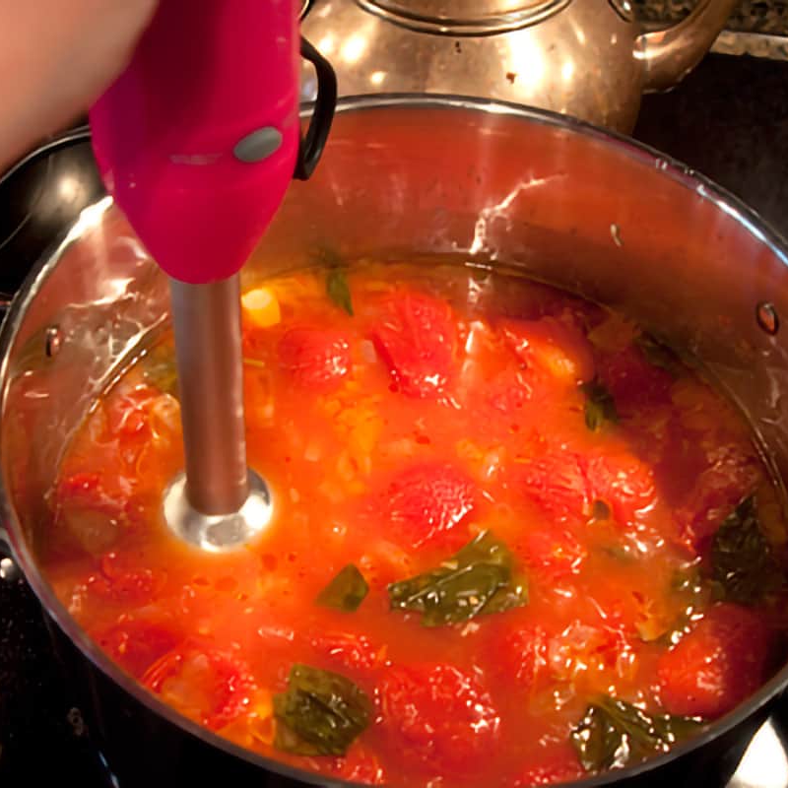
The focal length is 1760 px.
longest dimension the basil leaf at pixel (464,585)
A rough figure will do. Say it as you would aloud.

forty-nine millimetres

